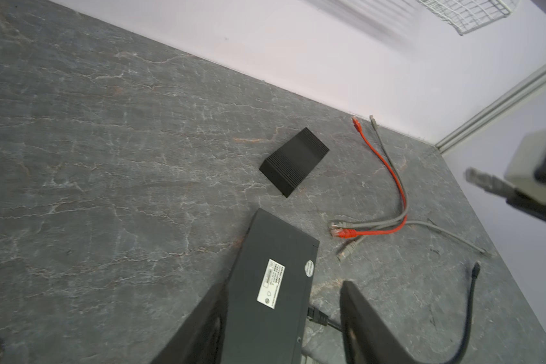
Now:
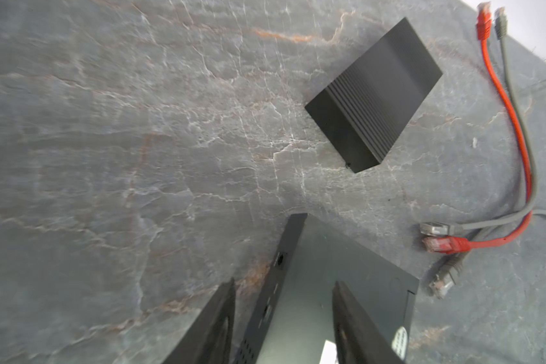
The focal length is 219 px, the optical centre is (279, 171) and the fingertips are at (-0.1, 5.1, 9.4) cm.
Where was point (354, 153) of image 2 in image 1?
[284, 188]
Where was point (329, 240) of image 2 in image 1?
[269, 219]
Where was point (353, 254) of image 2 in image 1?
[282, 226]
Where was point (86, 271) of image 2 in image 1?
[167, 231]
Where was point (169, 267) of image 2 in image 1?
[199, 233]
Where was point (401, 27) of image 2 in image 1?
[304, 131]
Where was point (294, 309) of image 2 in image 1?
[253, 245]
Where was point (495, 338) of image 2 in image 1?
[388, 292]
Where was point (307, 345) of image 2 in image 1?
[259, 261]
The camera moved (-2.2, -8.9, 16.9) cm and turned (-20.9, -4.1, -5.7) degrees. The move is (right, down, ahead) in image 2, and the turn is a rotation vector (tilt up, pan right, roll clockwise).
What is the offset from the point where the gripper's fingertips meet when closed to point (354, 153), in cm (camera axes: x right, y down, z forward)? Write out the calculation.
Same point in image 1: (284, 188)
Lens distortion: small
Without the rotation = (284, 188) rotated by (20.9, 4.1, 5.7) degrees = (303, 108)
Parallax in x = 303 − 354 = -51 px
Pixels from centre = 303 − 279 = 24 px
Depth = (focal length × move right − pixels from centre × move ahead) / parallax = (219 × (-2.2) − 24 × 16.9) / (-51) = (-481.8 − 405.6) / (-51) = -887.4 / (-51) = 17.4 cm
Right of the camera = (x − centre x) × depth / focal length = (354 − 279) × 17.4 / 219 = 6.0 cm
Down from the camera = (y − centre y) × depth / focal length = (153 − 171) × 17.4 / 219 = -1.4 cm
From the fingertips = (right, down, depth) − fingertips = (6.0, -1.4, 17.4) − (-0.1, 5.1, 9.4) = (6.1, -6.5, 8.0) cm
If I closed now, would that point be between the fingertips? no
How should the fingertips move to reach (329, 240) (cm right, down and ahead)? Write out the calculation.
Same point in image 1: (269, 219)
Lens distortion: small
Without the rotation = (269, 219) rotated by (20.9, 4.1, 5.7) degrees = (284, 138)
Parallax in y = 138 − 240 = -102 px
Pixels from centre = 138 − 171 = -33 px
Depth = (focal length × move down − pixels from centre × move ahead) / parallax = (219 × (-8.9) − (-33) × 16.9) / (-102) = (-1949.1 − (-557.7)) / (-102) = -1391.4 / (-102) = 13.6 cm
Right of the camera ≈ 3.1 cm
Down from the camera ≈ 4.0 cm
From the fingertips = (right, down, depth) − fingertips = (3.1, 4.0, 13.6) − (-0.1, 5.1, 9.4) = (3.2, -1.1, 4.2) cm
If I closed now, would that point be between the fingertips? no
